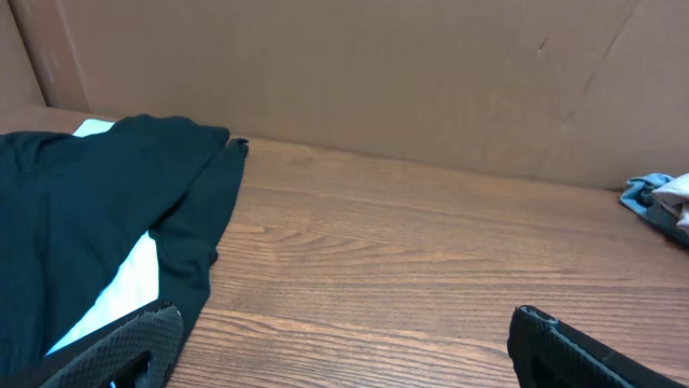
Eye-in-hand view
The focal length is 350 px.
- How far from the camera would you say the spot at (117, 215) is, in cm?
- 33.2 cm
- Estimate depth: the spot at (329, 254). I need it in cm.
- 37.8 cm
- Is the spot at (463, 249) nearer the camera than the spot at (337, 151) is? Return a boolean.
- true
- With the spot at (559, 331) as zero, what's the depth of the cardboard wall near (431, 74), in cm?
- 46.3 cm
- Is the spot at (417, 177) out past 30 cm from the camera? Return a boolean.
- true
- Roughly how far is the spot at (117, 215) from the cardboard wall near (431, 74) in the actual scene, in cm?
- 45.5 cm
